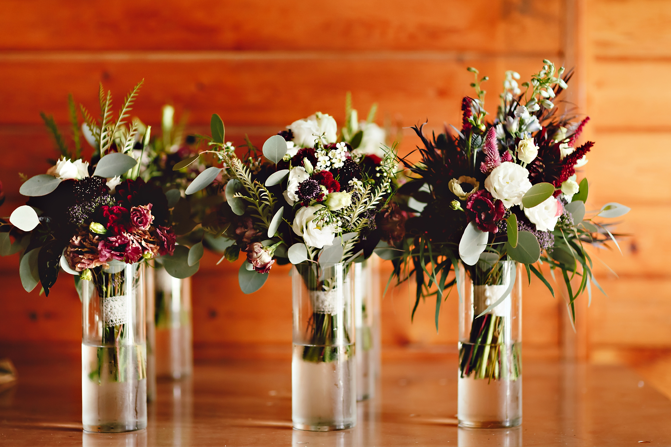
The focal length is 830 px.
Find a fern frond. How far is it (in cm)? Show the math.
Pixel: (74, 126)
Edges: (70, 93), (78, 158)
Apparent span = √((78 - 70)² + (158 - 93)²) = 65 px
Real span ≈ 10.8 cm
Depth = focal length × real span / apparent span = 830 × 10.8 / 65 = 137.9 cm
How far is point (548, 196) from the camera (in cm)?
115.9
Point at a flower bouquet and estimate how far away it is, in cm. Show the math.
Pixel: (501, 220)
Edges: (469, 424), (544, 62)
Apparent span = √((544 - 469)² + (424 - 62)²) = 370 px
Real span ≈ 55.6 cm
Depth = focal length × real span / apparent span = 830 × 55.6 / 370 = 124.7 cm
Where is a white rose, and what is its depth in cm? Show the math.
Pixel: (509, 183)
Edges: (490, 173), (525, 192)
Apparent span = √((525 - 490)² + (192 - 173)²) = 40 px
Real span ≈ 5.7 cm
Depth = focal length × real span / apparent span = 830 × 5.7 / 40 = 118.3 cm
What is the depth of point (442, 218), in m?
1.238
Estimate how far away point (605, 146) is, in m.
1.825
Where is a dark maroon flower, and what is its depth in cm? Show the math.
Pixel: (484, 210)
Edges: (472, 194), (498, 230)
Apparent span = √((498 - 472)² + (230 - 194)²) = 44 px
Real span ≈ 6.4 cm
Depth = focal length × real span / apparent span = 830 × 6.4 / 44 = 120.7 cm
